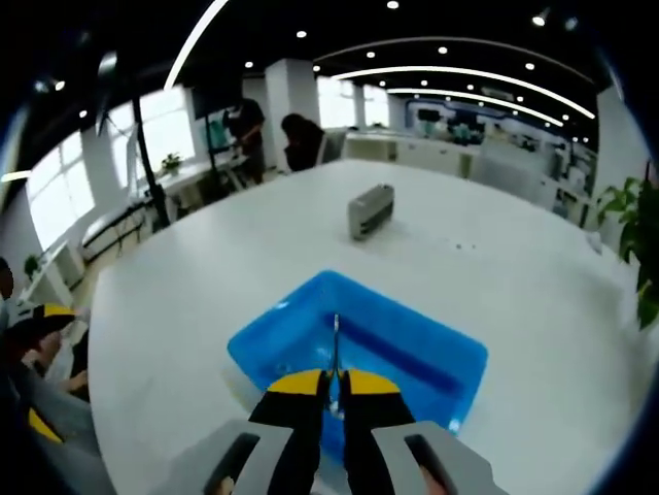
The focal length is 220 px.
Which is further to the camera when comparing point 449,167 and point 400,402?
point 449,167

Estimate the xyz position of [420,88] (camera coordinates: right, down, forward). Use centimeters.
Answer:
(229.1, -454.3, 401.5)

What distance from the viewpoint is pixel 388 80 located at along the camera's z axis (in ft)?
13.589

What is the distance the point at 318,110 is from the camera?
3335mm

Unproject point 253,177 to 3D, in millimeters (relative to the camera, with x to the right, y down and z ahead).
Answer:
(-902, -962, 2252)

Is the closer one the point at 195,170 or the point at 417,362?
the point at 417,362

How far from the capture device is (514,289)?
0.789 feet

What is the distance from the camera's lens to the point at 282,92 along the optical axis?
2.746 m

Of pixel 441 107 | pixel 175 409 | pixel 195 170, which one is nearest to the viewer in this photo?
pixel 175 409

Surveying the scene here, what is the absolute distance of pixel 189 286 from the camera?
0.966 ft

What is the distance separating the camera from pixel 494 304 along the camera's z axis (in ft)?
0.741

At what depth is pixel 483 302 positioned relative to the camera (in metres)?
0.231

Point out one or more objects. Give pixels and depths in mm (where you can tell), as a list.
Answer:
- container (412, 352): 180 mm
- tweezers (336, 350)

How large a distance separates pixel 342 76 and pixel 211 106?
4.443 metres

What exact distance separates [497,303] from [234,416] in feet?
1.073

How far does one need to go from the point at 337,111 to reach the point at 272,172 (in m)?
2.343

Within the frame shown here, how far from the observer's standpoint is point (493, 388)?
0.464ft

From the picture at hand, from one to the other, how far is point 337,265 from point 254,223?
0.249m
